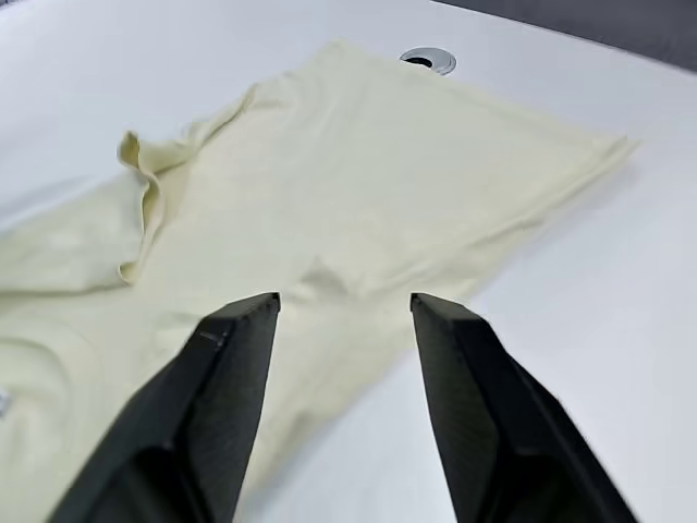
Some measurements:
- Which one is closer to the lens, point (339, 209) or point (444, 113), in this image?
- Point (339, 209), it seems.
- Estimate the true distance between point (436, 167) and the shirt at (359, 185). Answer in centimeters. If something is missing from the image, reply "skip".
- Looks like 6.3cm.
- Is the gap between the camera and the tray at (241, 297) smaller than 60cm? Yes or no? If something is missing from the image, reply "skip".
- skip
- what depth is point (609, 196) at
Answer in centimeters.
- About 23.2cm.
